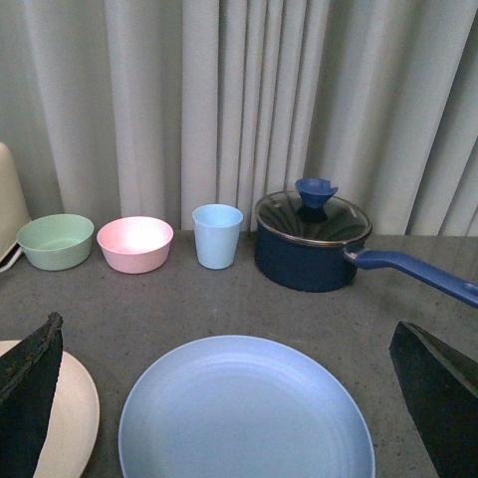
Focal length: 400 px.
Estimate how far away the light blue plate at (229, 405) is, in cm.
37.4
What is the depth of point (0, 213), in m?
0.602
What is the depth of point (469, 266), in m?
0.631
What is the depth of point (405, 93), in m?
0.605
